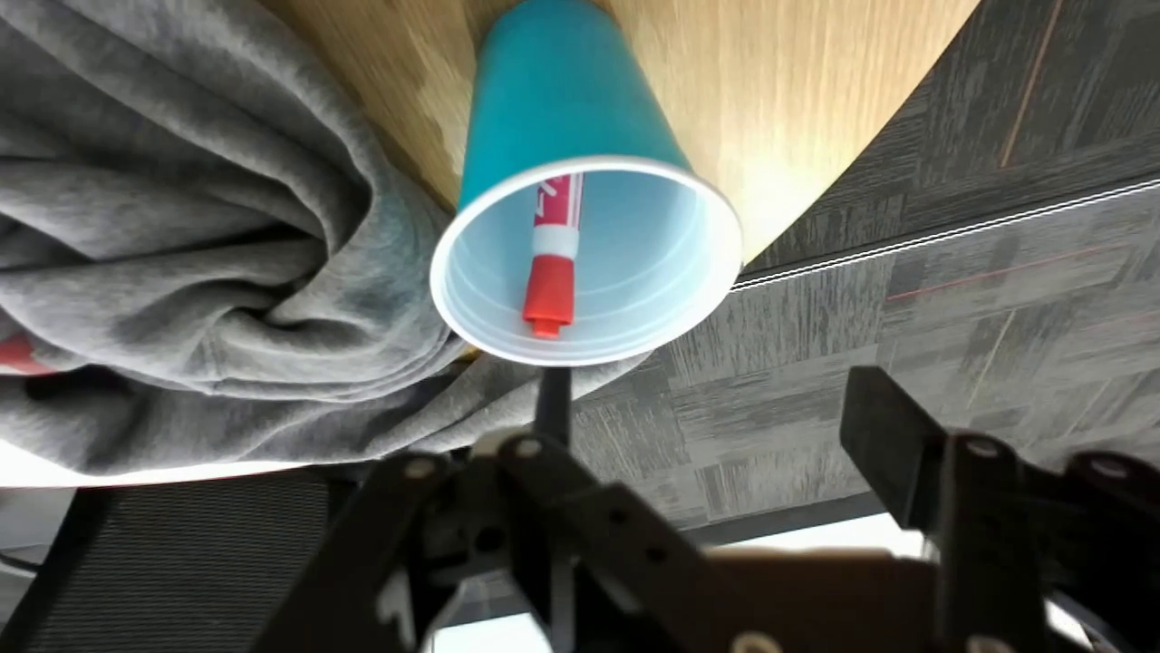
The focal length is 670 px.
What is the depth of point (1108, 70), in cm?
119.0
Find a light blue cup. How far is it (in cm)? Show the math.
Pixel: (565, 110)
Endpoints: (466, 161), (739, 224)
Size in the image = sqrt((739 - 466)^2 + (224 - 161)^2) = 280 px
True size: about 8.2 cm
Depth = focal length * true size / size in the image = 670 * 8.2 / 280 = 19.6 cm
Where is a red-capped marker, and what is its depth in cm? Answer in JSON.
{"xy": [549, 300], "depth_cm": 23.0}
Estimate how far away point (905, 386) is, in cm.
213.1
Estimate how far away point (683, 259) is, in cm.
23.2
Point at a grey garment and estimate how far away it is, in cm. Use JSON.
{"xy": [219, 232], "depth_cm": 23.5}
